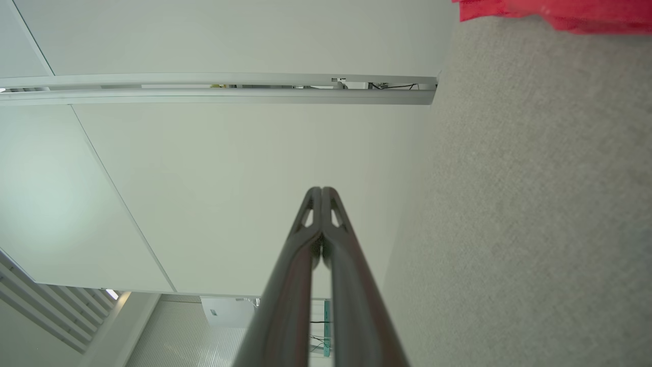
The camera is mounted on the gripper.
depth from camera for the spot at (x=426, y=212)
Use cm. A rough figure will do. Around 34cm
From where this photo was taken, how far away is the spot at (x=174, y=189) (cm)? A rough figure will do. Around 84cm
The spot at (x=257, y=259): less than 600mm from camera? Nope
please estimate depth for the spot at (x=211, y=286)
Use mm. Around 1170mm
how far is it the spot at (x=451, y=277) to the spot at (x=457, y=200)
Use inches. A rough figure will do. Around 3in
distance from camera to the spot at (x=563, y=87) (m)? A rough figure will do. Around 0.14m
